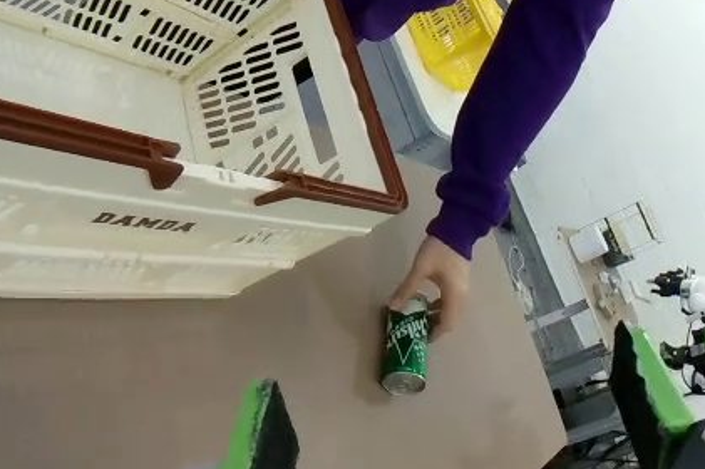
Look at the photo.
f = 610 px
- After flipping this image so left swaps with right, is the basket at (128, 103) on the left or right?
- Right
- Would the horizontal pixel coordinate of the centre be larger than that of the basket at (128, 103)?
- Yes
